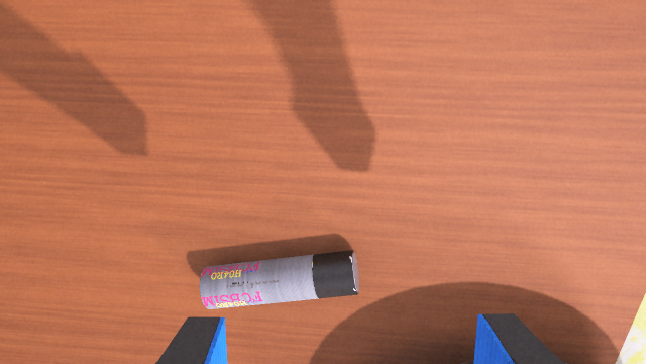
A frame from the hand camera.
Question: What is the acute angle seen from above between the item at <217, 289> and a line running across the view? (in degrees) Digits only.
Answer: 12

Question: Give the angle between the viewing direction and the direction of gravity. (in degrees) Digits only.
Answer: 29

